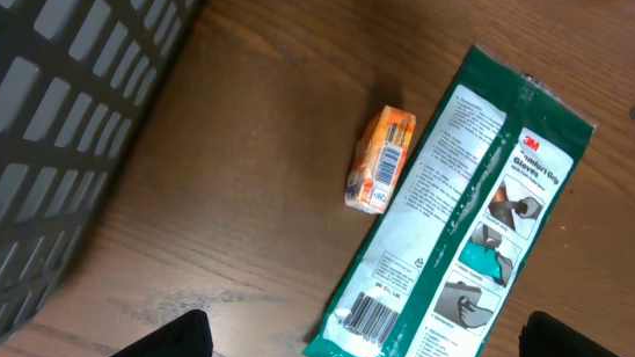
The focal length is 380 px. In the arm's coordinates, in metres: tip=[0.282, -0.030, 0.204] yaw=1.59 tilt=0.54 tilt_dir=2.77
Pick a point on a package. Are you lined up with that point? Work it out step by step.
Package: pixel (421, 296)
Where the gripper would land: (299, 249)
Gap right in the image ≈ 0.098 m
Gap up in the image ≈ -0.037 m
Image right, in the arm's axes = (cos(yaw), sin(yaw)) = (cos(1.59), sin(1.59)) = (-0.019, 1.000)
Image up, in the arm's axes = (-sin(yaw), cos(yaw)) = (-1.000, -0.019)
Move = gap right × image right + gap up × image up = 0.098 × (-0.019, 1.000) + (-0.037) × (-1.000, -0.019) = (0.035, 0.099) m
Goal = tip + move = (0.282, -0.030) + (0.035, 0.099) = (0.317, 0.069) m
Distance to move = √(0.035² + 0.099²) = 0.105 m
Lined up (within 0.02 m)? 0.105 ≥ 0.02, so no
